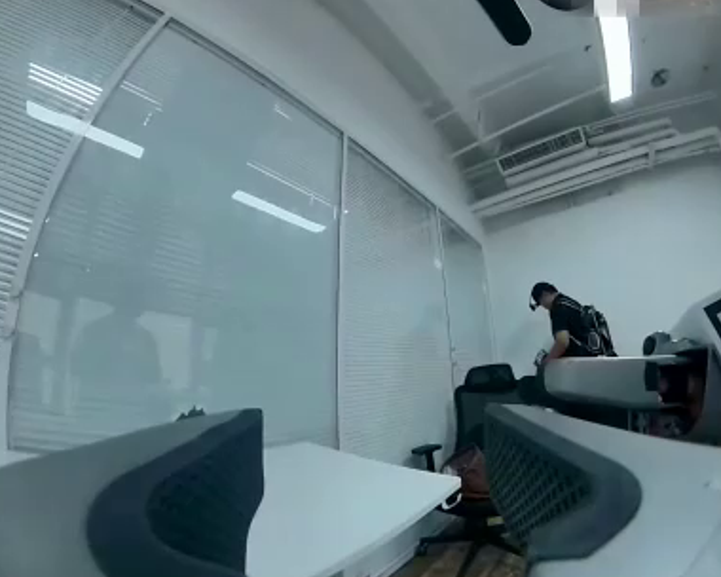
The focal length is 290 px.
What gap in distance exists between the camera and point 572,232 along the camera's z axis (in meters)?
2.51

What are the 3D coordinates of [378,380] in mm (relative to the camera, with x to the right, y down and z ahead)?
(81, 433, 1316)

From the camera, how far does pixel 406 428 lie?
54.99 inches

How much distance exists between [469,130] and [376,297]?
2.31 metres

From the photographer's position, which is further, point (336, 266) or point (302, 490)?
point (336, 266)

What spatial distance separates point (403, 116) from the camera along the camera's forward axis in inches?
83.28

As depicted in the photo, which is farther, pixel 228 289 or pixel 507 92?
pixel 507 92

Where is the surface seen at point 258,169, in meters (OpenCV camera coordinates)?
(-0.407, -0.465, 1.056)

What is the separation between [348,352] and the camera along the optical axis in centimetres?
121.5

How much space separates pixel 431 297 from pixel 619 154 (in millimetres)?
2277

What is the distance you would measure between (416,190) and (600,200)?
2.15 metres

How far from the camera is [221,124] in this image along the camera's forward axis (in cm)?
95.0

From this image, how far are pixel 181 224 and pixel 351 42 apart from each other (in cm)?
199.3

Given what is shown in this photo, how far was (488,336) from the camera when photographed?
2570 millimetres

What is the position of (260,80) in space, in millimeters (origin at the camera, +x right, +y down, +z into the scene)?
(-479, -957, 1118)

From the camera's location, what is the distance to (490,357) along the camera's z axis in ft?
8.18

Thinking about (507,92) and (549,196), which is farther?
(549,196)

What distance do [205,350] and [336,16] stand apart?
2408 mm

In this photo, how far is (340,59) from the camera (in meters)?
1.61

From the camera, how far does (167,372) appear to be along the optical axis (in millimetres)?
718

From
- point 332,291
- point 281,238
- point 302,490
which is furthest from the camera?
point 332,291

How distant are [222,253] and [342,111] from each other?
116.4 cm

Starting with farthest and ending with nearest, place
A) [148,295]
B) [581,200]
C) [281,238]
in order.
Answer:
1. [581,200]
2. [281,238]
3. [148,295]
